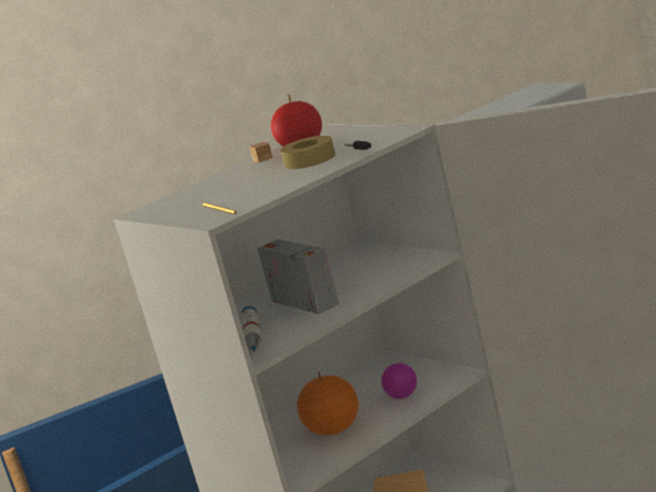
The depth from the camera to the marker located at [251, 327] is 1.33 m.
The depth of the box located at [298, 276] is 1.37 m.
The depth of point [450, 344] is 1.52 m.
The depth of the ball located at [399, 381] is 1.45 m.
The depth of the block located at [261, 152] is 1.43 m.
